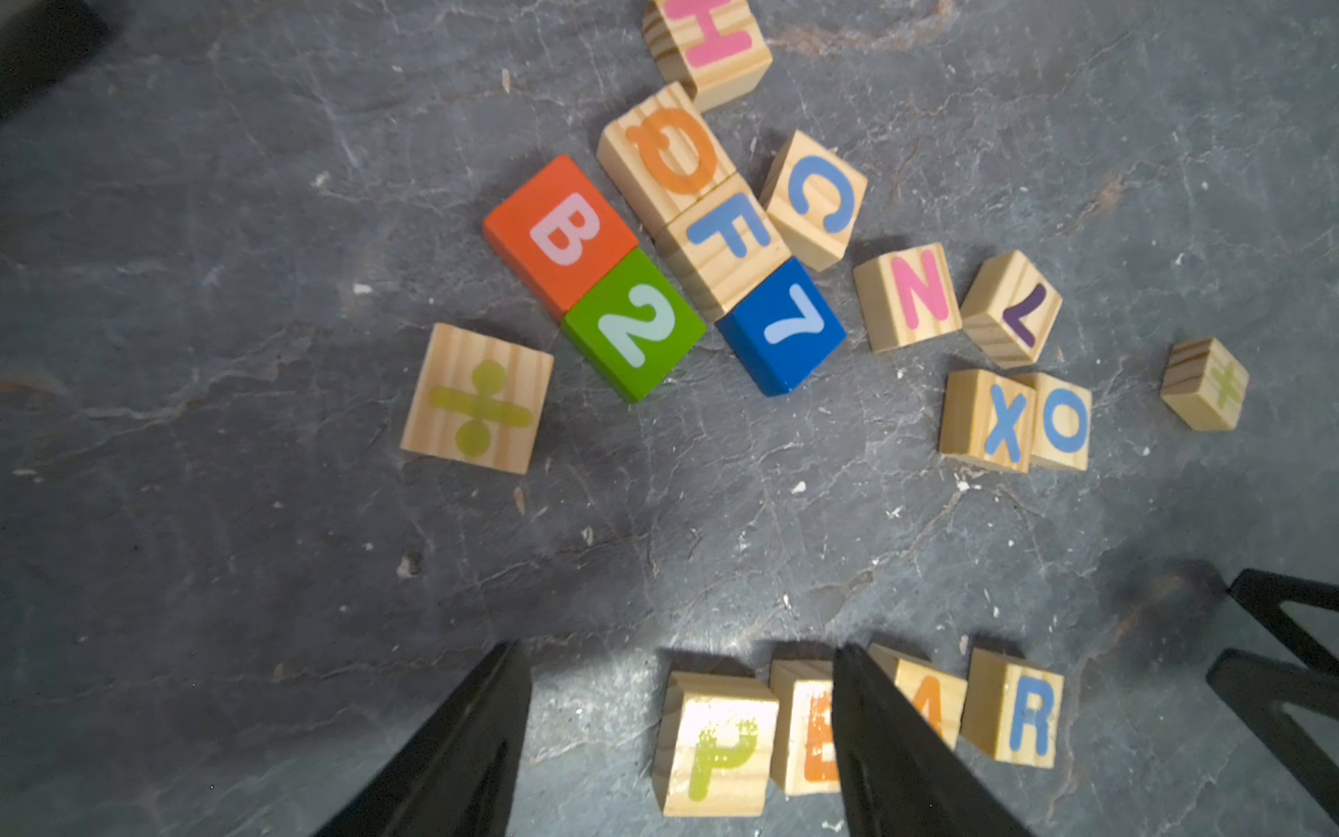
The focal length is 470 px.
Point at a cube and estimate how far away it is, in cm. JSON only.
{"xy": [1011, 306], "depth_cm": 17.4}
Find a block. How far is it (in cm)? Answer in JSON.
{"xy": [481, 388], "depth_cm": 11.7}
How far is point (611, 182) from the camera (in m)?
0.146
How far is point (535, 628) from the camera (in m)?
0.131
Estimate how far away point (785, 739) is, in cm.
13.8
